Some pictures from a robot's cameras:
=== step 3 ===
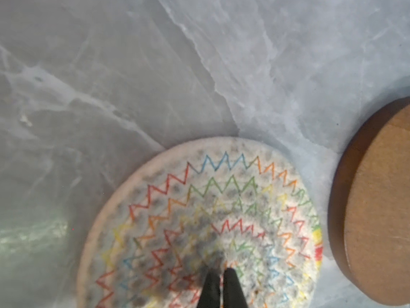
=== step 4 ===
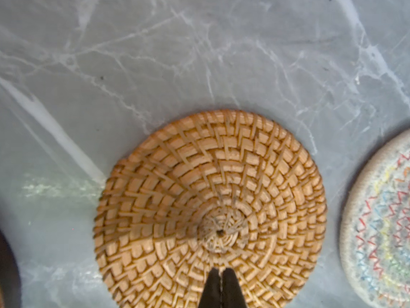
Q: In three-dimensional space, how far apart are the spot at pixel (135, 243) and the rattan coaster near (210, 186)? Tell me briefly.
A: My estimate is 1.5 inches.
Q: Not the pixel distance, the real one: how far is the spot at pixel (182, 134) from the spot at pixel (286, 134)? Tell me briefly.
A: 1.8 inches
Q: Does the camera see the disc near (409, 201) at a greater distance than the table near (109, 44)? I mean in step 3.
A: Yes
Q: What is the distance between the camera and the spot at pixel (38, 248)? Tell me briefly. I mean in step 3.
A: About 3.5 inches from the camera.
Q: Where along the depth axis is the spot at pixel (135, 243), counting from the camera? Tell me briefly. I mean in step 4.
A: It's 4.2 inches away.
